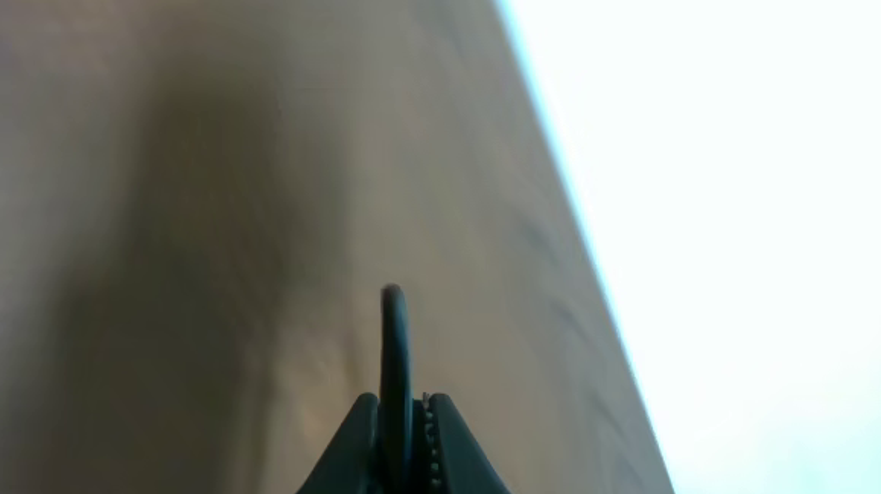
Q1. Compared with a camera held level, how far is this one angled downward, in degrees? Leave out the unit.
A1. 39

